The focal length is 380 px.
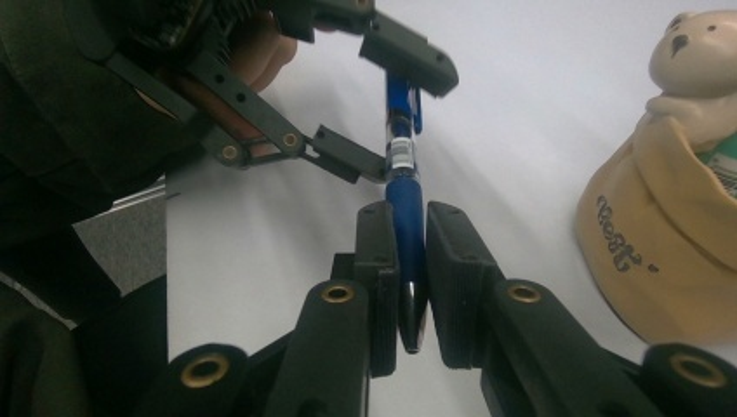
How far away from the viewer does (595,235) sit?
6.16 inches

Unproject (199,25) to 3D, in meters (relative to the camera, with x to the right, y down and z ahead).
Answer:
(-0.062, -0.067, 0.138)

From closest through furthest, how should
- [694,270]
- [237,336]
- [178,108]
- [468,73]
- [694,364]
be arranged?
[694,364] → [694,270] → [178,108] → [237,336] → [468,73]

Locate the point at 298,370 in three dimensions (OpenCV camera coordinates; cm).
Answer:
(-0.9, 2.1, 5.0)

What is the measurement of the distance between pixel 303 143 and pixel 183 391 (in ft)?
0.347

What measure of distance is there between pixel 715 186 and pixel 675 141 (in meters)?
0.019

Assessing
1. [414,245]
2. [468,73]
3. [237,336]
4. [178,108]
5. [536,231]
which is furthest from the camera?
[468,73]

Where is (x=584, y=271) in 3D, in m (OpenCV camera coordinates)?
(0.098, 0.029, 0.171)

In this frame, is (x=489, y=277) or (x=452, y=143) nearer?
(x=489, y=277)

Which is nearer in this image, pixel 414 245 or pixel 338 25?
pixel 414 245

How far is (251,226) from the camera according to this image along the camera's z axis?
0.671 feet

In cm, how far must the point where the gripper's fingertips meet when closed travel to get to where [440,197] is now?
9.9

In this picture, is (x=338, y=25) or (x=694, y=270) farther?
(x=338, y=25)

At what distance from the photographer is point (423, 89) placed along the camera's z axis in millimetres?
162

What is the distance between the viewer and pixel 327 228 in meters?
0.199

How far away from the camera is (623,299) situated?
14.6cm

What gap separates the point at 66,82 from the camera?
175mm

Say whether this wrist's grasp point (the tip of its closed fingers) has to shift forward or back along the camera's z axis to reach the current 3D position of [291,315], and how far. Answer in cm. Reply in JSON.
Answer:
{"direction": "forward", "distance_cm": 5.8}

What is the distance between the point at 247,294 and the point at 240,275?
0.47 inches

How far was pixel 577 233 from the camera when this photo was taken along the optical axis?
176 millimetres

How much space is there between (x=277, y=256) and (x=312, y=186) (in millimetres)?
48

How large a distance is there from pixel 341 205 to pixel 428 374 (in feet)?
0.317

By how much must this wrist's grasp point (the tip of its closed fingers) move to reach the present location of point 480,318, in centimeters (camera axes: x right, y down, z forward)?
(1.2, 1.4, -4.1)

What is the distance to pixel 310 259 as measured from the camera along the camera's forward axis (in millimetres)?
188

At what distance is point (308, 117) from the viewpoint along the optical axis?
10.10 inches

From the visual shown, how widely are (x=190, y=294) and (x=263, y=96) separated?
0.155 meters

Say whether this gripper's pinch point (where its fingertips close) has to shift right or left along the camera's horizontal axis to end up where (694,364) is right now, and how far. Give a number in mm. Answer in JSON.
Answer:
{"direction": "right", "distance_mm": 37}
